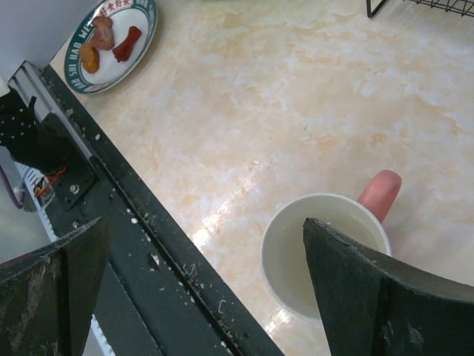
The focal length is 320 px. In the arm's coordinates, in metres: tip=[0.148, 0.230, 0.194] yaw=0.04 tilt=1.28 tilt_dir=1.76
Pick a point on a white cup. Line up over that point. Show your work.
White cup: pixel (355, 216)
Going straight down, the gripper lands at: (263, 251)
Gap right in the image ≈ 0.062 m
Gap up in the image ≈ 0.019 m
Image right, in the arm's axes = (cos(yaw), sin(yaw)) = (cos(0.04), sin(0.04)) = (0.999, 0.040)
Image up, in the arm's axes = (-sin(yaw), cos(yaw)) = (-0.040, 0.999)
Move = gap right × image right + gap up × image up = 0.062 × (0.999, 0.040) + 0.019 × (-0.040, 0.999) = (0.061, 0.021) m
New position = tip + move = (0.148, 0.230) + (0.061, 0.021) = (0.209, 0.251) m
Distance to move = √(0.061² + 0.021²) = 0.065 m
Lined up before the move (within 0.02 m)? 0.065 ≥ 0.02, so no
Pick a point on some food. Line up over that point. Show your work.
Food: pixel (121, 51)
Going straight down, the gripper lands at: (263, 251)
Gap right in the image ≈ -0.233 m
Gap up in the image ≈ 0.335 m
Image right, in the arm's axes = (cos(yaw), sin(yaw)) = (cos(0.04), sin(0.04)) = (0.999, 0.040)
Image up, in the arm's axes = (-sin(yaw), cos(yaw)) = (-0.040, 0.999)
Move = gap right × image right + gap up × image up = -0.233 × (0.999, 0.040) + 0.335 × (-0.040, 0.999) = (-0.246, 0.325) m
New position = tip + move = (0.148, 0.230) + (-0.246, 0.325) = (-0.098, 0.555) m
Distance to move = √((-0.246)² + 0.325²) = 0.408 m
Lined up before the move (within 0.02 m)? 0.408 ≥ 0.02, so no
